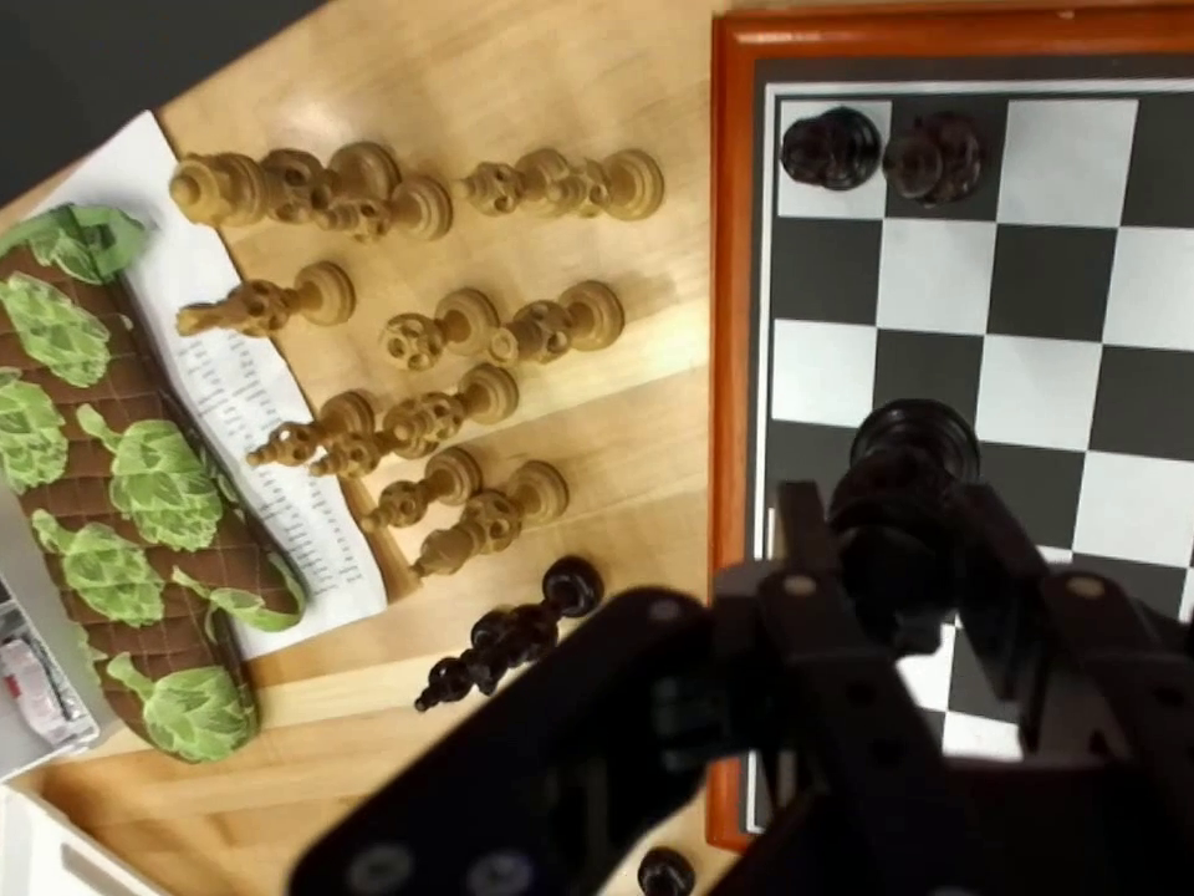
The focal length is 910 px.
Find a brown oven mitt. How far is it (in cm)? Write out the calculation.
Position in the image: (111, 485)
Opposite edges: (12, 229), (241, 746)
Span in pixels = √((241 − 12)² + (746 − 229)²) = 565 px
Actual span ≈ 30.7 cm
Distance from the camera = focal length × actual span ÷ span in pixels = 910 × 30.7 ÷ 565 = 49.4 cm
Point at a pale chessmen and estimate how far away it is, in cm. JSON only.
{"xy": [422, 422], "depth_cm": 38.1}
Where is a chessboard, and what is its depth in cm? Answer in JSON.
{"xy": [1185, 499], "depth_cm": 32.9}
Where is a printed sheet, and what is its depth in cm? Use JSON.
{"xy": [248, 386], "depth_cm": 47.7}
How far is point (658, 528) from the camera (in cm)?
42.4
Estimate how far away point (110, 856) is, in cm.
62.4
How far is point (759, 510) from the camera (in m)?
0.385
